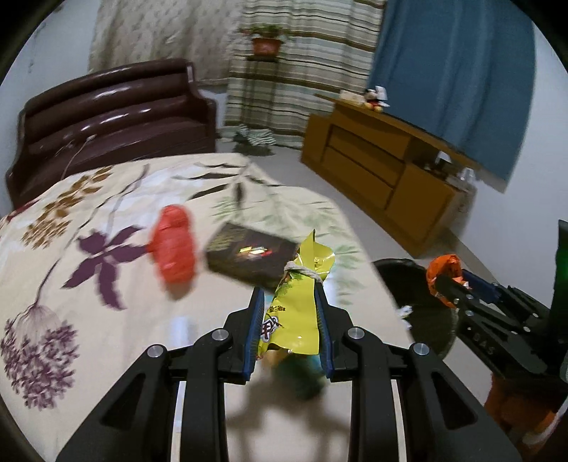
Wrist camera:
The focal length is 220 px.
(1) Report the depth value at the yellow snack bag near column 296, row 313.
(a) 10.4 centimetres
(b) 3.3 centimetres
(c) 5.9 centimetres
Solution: a
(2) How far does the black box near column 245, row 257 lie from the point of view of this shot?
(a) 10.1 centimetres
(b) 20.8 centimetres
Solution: b
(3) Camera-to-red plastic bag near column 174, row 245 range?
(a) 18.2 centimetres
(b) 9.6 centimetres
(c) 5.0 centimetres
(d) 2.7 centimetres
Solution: a
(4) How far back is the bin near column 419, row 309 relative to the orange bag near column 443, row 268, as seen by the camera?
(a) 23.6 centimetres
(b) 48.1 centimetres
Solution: a
